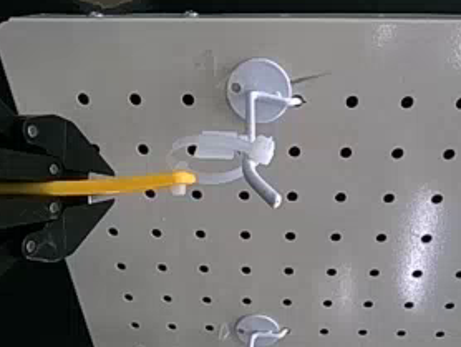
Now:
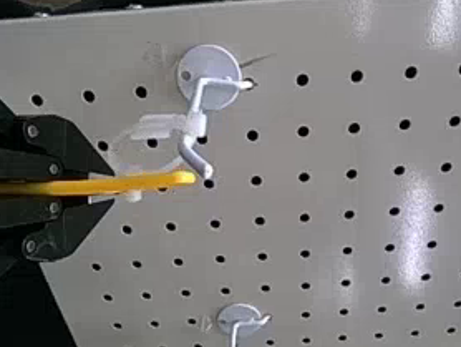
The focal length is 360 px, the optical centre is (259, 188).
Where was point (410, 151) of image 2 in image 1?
[451, 181]
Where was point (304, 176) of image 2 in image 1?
[340, 196]
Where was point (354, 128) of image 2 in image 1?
[397, 153]
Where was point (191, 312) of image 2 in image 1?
[210, 319]
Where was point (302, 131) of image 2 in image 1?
[345, 152]
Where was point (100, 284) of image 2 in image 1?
[122, 284]
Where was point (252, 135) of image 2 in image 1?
[294, 151]
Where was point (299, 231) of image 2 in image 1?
[328, 249]
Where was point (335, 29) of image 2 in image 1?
[392, 53]
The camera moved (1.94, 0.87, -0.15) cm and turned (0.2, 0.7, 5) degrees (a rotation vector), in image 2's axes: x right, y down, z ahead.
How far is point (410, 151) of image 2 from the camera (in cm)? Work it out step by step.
Same point in image 1: (451, 181)
Lens distortion: small
Without the rotation = (451, 181) rotated by (-0.2, -0.7, -5) degrees = (444, 166)
Disparity in x = 444 - 410 = 34 px
Pixels from centre = 444 - 259 = 185 px
Depth = (focal length × move right - pixels from centre × move ahead) / disparity = (360 × 1.94 - 185 × (-0.15)) / 34 = (698.4 - (-27.75)) / 34 = 726.15 / 34 = 21.4 cm
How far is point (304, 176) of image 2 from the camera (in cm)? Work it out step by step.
Same point in image 1: (340, 196)
Lens distortion: small
Without the rotation = (340, 196) rotated by (-0.2, -0.7, -5) degrees = (336, 190)
Disparity in x = 336 - 304 = 32 px
Pixels from centre = 336 - 259 = 77 px
Depth = (focal length × move right - pixels from centre × move ahead) / disparity = (360 × 1.94 - 77 × (-0.15)) / 32 = (698.4 - (-11.55)) / 32 = 709.95 / 32 = 22.2 cm
